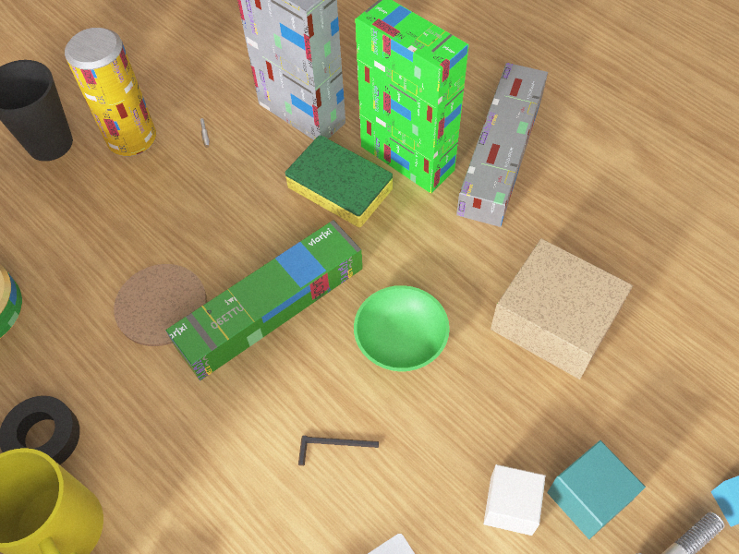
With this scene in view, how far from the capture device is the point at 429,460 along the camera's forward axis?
0.670 meters

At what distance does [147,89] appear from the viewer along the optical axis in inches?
35.03

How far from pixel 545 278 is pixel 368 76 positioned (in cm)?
24.6

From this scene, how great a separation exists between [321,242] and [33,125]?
312mm

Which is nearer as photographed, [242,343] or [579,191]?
[242,343]

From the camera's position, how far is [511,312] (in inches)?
26.90

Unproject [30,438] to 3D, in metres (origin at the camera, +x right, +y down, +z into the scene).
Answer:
(-0.291, 0.139, 0.688)

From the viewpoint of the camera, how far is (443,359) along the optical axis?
716 mm

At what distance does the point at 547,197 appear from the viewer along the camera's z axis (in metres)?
0.803

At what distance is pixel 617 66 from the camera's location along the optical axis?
0.891m

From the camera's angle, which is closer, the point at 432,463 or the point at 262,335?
the point at 432,463

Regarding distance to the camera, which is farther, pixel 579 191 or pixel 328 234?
pixel 579 191

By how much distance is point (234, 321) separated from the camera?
69.8 cm

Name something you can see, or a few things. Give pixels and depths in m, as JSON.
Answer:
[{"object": "bolt", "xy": [696, 535], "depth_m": 0.610}, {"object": "cup", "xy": [38, 118], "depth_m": 0.781}]

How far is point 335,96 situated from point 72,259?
306 millimetres

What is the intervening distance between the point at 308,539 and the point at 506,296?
0.260 meters

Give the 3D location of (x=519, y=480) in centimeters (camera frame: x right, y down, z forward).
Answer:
(11.7, 15.8, 62.1)

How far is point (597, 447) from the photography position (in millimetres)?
624
